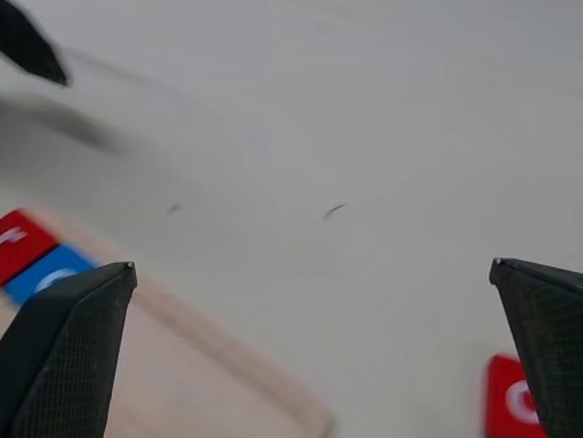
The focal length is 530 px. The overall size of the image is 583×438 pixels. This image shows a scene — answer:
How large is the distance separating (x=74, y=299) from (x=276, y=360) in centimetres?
12.1

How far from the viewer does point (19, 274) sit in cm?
19.9

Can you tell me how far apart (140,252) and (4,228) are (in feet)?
0.188

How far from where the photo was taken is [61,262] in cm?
20.3

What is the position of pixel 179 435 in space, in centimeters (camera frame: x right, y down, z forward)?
(-3.6, 7.0, 16.7)

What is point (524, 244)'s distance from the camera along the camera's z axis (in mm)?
235

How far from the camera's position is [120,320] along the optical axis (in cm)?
9.6

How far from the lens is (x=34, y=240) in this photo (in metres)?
0.209

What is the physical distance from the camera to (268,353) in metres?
0.188

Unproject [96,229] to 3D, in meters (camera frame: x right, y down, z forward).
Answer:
(-0.085, 0.005, 0.227)

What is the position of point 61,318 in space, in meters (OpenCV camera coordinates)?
(-0.031, 0.014, 0.070)

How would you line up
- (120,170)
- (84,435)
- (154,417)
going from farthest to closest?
(120,170), (154,417), (84,435)

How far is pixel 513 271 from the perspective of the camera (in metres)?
0.100

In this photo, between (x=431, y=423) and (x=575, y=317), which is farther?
(x=431, y=423)

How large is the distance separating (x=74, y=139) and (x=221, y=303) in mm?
133

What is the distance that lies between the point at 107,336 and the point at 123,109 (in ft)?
0.751

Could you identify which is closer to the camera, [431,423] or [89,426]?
[89,426]

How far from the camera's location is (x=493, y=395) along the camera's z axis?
0.175 meters

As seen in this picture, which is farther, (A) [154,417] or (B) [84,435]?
(A) [154,417]

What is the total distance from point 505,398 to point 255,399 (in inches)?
3.23

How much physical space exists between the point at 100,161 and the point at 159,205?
0.153 ft

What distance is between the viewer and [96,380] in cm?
7.9

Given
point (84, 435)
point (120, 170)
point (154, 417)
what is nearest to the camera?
point (84, 435)
